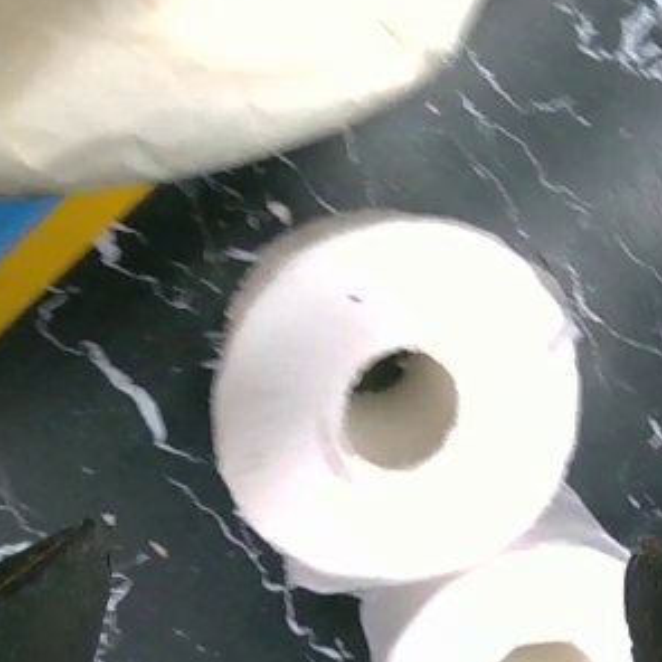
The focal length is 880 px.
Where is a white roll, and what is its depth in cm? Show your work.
Position in the image: (399, 383)
Edges: (395, 215), (395, 582)
Size in pixels = 582 - 215 = 367 px
Actual size ≈ 10.9 cm
Depth = focal length × actual size / size in pixels = 880 × 10.9 / 367 = 26.1 cm
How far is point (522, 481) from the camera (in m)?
0.27
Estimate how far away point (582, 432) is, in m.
0.37
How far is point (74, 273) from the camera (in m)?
0.33
